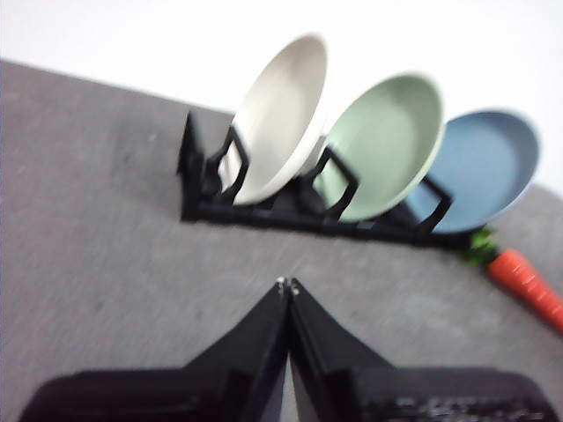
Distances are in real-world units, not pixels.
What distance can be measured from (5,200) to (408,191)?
38.5 centimetres

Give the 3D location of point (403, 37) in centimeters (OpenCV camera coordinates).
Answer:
(23.5, -33.4, 76.9)

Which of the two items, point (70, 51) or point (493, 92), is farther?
point (493, 92)

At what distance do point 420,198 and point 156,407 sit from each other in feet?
1.846

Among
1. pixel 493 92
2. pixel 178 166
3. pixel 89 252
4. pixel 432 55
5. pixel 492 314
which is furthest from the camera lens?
pixel 493 92

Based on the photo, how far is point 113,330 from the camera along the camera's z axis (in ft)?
0.916

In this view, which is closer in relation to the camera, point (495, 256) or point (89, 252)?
point (89, 252)

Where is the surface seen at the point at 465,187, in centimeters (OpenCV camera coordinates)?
(25.4, -3.3, 55.0)

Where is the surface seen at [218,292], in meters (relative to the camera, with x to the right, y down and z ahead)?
(-0.054, 0.070, 0.343)

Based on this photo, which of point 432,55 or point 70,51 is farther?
point 432,55

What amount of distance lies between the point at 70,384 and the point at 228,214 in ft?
1.228

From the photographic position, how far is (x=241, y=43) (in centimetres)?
70.5

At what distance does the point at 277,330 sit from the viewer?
0.331ft

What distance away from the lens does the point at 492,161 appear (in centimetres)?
54.9

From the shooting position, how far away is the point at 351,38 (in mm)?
747

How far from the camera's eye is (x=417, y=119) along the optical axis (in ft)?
1.591

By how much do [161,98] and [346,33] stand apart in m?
0.357

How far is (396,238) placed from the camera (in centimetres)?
52.0

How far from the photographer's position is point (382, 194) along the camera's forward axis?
0.478 meters

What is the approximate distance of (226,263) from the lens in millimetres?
379

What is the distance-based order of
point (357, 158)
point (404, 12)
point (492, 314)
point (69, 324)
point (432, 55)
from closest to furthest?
point (69, 324)
point (492, 314)
point (357, 158)
point (404, 12)
point (432, 55)

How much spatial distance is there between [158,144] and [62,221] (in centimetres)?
21.8

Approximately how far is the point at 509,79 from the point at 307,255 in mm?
726
